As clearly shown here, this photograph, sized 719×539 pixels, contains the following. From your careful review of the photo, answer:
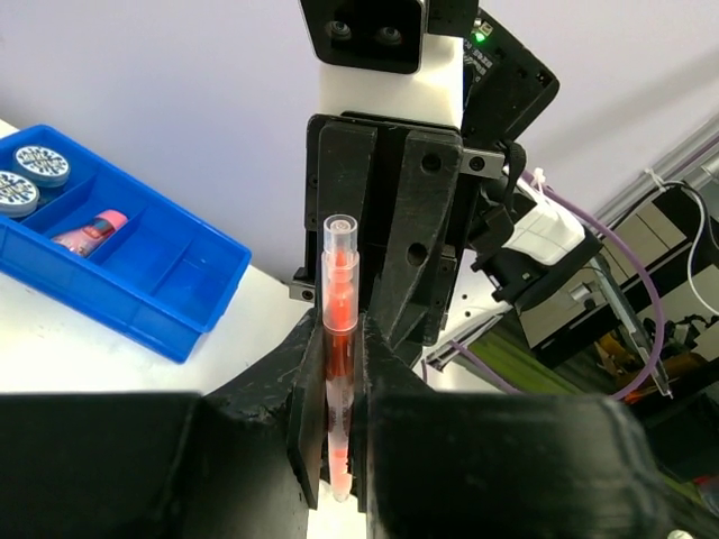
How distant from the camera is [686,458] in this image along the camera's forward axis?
9.791 feet

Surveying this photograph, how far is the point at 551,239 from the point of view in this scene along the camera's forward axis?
0.436m

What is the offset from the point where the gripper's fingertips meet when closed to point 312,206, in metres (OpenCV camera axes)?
(-0.014, -0.046, 0.042)

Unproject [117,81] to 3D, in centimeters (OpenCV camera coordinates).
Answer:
(-38.3, -30.4, 69.1)

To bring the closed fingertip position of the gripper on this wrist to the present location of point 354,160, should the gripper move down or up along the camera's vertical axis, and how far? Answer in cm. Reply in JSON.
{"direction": "up", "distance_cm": 5.9}

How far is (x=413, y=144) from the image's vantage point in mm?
160

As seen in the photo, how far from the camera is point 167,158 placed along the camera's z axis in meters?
0.762

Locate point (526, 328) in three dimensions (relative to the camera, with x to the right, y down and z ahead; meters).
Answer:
(1.299, 0.427, 3.427)

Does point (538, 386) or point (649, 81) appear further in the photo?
point (538, 386)

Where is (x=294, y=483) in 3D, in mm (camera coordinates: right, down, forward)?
(-12, 40, 83)

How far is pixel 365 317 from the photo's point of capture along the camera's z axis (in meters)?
0.137

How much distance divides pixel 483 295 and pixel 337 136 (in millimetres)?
413

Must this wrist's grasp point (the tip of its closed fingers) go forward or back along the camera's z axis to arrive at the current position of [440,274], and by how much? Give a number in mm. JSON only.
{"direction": "forward", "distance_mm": 47}

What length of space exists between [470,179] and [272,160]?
0.622 meters

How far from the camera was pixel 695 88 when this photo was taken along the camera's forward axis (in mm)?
630

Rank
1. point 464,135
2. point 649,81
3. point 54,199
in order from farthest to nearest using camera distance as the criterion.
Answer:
1. point 649,81
2. point 54,199
3. point 464,135

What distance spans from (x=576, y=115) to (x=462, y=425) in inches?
29.41

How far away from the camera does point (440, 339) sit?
552 millimetres

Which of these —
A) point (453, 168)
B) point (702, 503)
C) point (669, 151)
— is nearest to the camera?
point (453, 168)

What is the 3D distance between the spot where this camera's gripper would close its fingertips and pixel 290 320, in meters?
0.654

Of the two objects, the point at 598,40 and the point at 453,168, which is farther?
the point at 598,40

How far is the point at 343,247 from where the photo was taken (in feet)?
0.377

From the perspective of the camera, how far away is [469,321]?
541mm

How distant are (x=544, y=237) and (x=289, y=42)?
0.474 meters

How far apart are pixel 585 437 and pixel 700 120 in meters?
0.830

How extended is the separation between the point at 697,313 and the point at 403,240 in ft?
12.768
